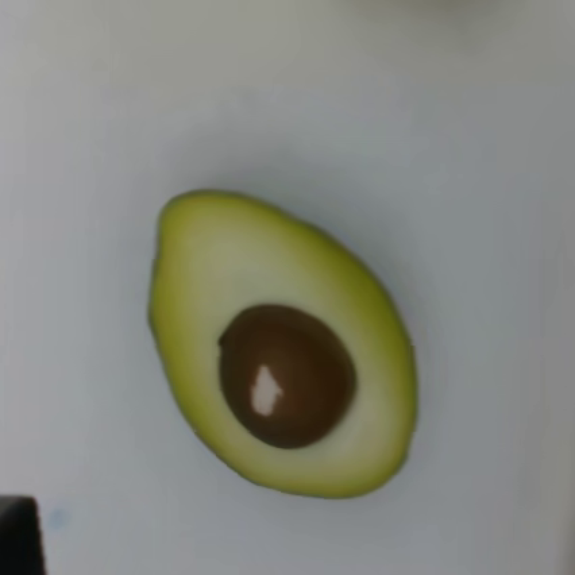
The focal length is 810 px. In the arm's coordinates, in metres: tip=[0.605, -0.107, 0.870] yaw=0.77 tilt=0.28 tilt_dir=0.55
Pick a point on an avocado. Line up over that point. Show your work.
Avocado: at (284, 343)
Going straight down, the gripper lands at: (240, 292)
Offset right in the image: about 0.009 m
Offset up in the image: about -0.010 m
Image right, in the arm's axes = (cos(yaw), sin(yaw)) = (cos(0.77), sin(0.77)) = (0.718, 0.696)
Image up, in the arm's axes = (-sin(yaw), cos(yaw)) = (-0.696, 0.718)
Move = offset right * image right + offset up * image up = 0.009 * (0.718, 0.696) + (-0.010) * (-0.696, 0.718) = (0.013, -0.001) m
Target = tip + move = (0.605, -0.107) + (0.013, -0.001) = (0.618, -0.108) m
Length of the move = sqrt(0.013^2 + (-0.001)^2) = 0.013 m
Lined up already (within 0.02 m)? 0.013 < 0.02, so yes
